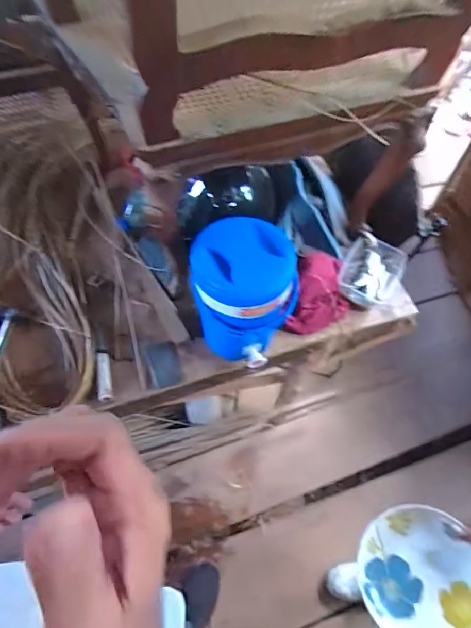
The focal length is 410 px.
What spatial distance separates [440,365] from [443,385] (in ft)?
0.386

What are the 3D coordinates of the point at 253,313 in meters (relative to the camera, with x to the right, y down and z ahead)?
(0.032, 0.000, 0.664)

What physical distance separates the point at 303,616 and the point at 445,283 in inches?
55.56

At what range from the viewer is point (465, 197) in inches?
69.68

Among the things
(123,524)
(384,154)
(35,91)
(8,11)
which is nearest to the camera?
(123,524)

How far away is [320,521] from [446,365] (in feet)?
2.702

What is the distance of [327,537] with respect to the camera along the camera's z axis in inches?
47.45

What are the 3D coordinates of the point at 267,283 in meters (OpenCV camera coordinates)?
(0.053, -0.049, 0.657)

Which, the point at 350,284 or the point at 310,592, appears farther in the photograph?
the point at 310,592

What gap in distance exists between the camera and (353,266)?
3.086 feet

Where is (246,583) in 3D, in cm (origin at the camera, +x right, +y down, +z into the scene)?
(3.4, 78.8, 116.7)

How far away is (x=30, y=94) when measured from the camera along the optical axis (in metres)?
1.127

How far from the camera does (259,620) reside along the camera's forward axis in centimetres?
111.9

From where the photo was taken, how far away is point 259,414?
1.323 m

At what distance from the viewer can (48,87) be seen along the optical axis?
1.101 meters

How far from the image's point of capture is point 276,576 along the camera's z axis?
1165 mm

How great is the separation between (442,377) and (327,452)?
1.891 feet

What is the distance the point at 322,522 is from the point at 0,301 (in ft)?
3.563

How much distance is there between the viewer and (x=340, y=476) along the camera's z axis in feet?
4.537

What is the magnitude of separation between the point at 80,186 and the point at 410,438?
133.1 centimetres

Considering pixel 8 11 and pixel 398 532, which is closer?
pixel 398 532

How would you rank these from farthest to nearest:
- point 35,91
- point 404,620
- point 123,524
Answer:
point 35,91 → point 404,620 → point 123,524

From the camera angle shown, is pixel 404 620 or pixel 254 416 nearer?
pixel 404 620
